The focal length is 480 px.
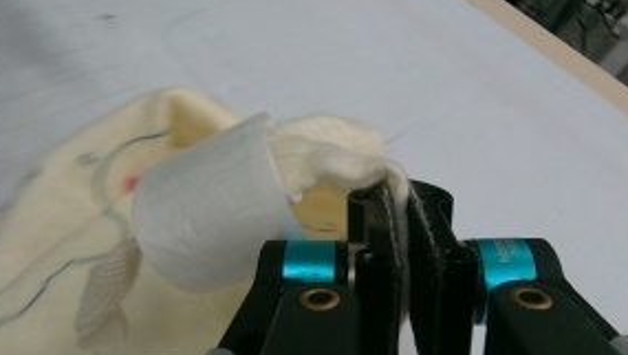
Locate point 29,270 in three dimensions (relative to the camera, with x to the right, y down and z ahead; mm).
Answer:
(-102, 34, 177)

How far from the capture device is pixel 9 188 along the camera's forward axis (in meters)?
0.21

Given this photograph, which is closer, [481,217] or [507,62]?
[481,217]

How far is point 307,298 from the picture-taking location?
0.07 m

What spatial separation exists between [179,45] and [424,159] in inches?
6.08

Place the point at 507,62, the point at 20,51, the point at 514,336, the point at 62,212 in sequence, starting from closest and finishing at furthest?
the point at 514,336 → the point at 62,212 → the point at 20,51 → the point at 507,62

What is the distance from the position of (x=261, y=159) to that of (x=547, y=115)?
0.850 feet

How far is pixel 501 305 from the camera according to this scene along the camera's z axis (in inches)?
2.56

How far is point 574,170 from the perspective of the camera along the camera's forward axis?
27.4 centimetres

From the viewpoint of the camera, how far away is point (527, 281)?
7.0 centimetres

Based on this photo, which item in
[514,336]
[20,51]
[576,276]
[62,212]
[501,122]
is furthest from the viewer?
[501,122]

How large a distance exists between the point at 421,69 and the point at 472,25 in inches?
3.10

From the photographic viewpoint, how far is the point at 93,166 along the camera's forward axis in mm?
215

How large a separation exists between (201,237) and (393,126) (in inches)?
7.26

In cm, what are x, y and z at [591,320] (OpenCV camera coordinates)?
(4.0, 2.0, 6.4)

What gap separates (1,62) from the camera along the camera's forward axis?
25.4cm

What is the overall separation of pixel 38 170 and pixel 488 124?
23.8 centimetres

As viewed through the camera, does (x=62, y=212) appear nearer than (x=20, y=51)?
Yes

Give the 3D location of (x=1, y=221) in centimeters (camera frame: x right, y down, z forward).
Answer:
(-12.3, 1.8, 19.5)

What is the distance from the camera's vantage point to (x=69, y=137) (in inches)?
8.91

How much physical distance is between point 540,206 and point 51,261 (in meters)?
0.23

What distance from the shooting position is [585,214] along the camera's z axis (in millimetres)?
253

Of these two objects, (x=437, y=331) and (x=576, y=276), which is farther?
(x=576, y=276)
